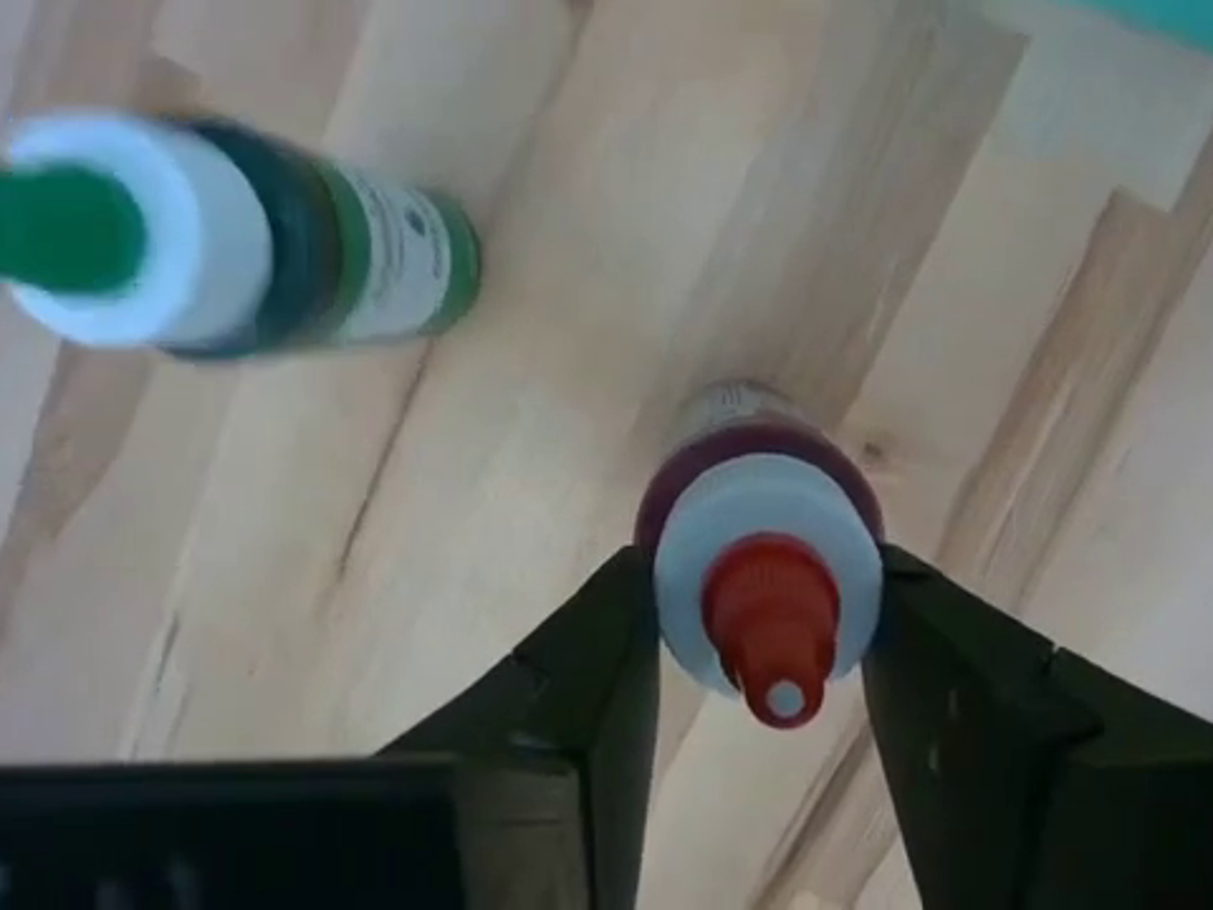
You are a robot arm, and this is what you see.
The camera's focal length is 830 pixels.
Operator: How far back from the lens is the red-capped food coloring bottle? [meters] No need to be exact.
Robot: 0.09 m or so.
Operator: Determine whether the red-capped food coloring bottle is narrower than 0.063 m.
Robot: yes
